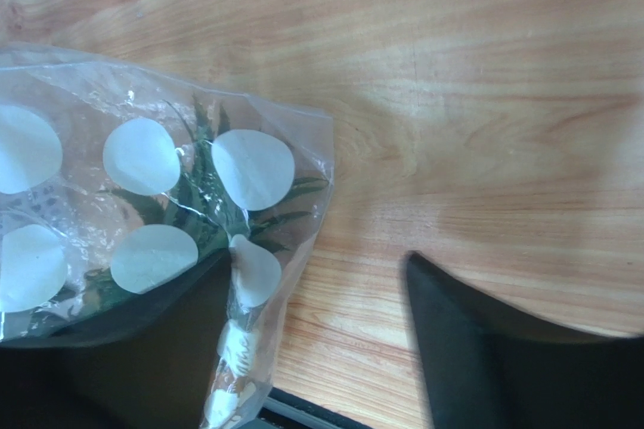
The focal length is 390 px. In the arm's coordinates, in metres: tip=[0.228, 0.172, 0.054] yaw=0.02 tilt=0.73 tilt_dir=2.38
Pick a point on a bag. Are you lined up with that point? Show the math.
Bag: pixel (124, 170)
Where the gripper would land if lowered straight down: (363, 221)
Error right in the picture: about -0.063 m
Error up in the picture: about 0.034 m
Picture right, in the arm's axes = (cos(yaw), sin(yaw)) = (cos(0.02), sin(0.02)) = (1.000, 0.020)
Picture up, in the arm's axes = (-sin(yaw), cos(yaw)) = (-0.020, 1.000)
Move = error right * picture right + error up * picture up = -0.063 * (1.000, 0.020) + 0.034 * (-0.020, 1.000) = (-0.064, 0.033) m
Target = tip + move = (0.228, 0.172) + (-0.064, 0.033) = (0.164, 0.205) m
Distance to move = sqrt((-0.064)^2 + 0.033^2) = 0.072 m
Lined up (within 0.02 m)? 0.072 >= 0.02, so no
